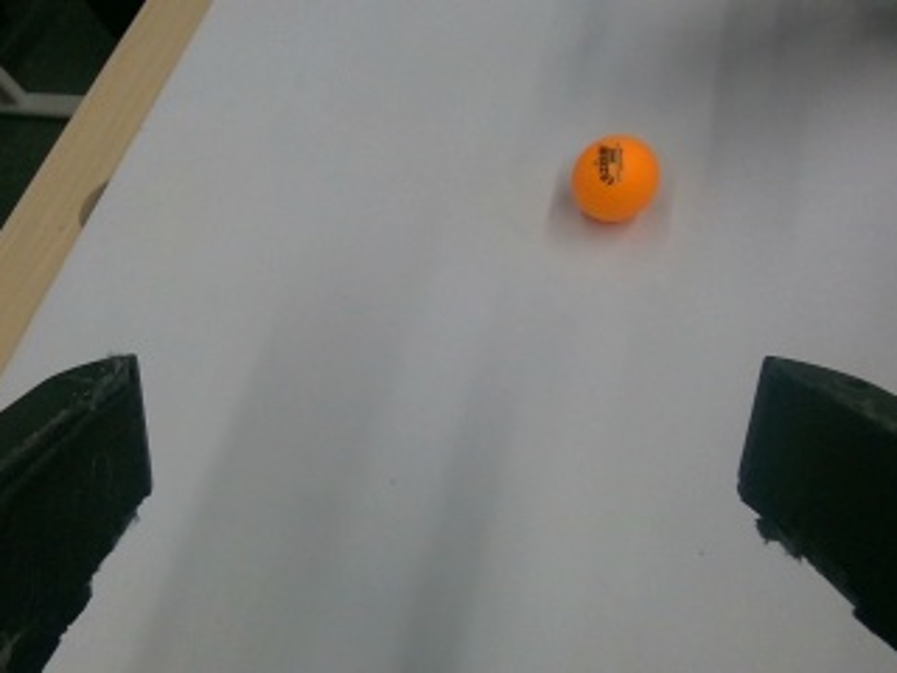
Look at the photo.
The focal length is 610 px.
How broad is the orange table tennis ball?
38 mm
